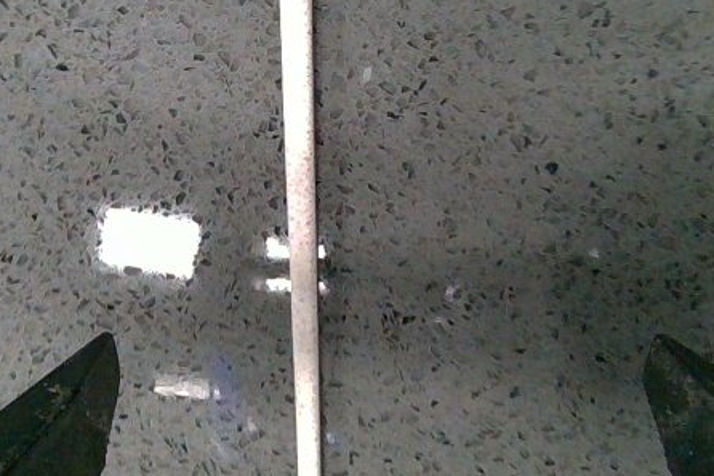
- Are the gripper and the chopstick located at <298, 202> aligned to within 3 centimetres?
- Yes
